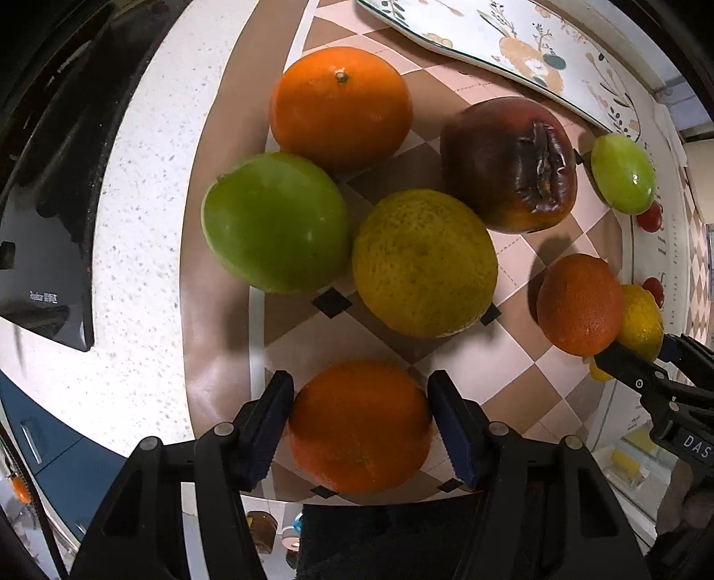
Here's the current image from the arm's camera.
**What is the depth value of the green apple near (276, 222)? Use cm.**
approx. 8.0 centimetres

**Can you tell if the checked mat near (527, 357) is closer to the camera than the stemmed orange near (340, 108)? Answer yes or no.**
no

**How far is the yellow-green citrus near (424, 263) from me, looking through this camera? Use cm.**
approx. 8.0 centimetres

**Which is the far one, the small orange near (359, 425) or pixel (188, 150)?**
pixel (188, 150)

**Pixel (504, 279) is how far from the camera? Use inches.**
approx. 5.4 inches

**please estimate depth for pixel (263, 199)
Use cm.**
approx. 7.8 centimetres

